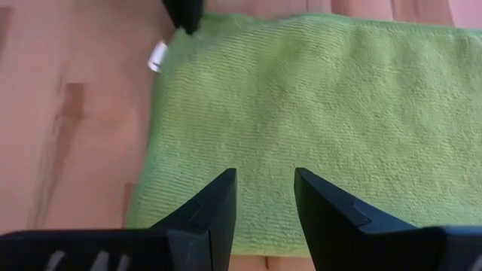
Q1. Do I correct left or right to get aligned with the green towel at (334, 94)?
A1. right

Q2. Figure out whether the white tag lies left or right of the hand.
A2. left

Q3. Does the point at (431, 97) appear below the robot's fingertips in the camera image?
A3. no

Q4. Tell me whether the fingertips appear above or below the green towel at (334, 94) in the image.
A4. below

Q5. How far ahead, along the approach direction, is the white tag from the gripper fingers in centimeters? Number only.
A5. 7.6

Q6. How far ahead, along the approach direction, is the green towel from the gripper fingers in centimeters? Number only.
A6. 6.4

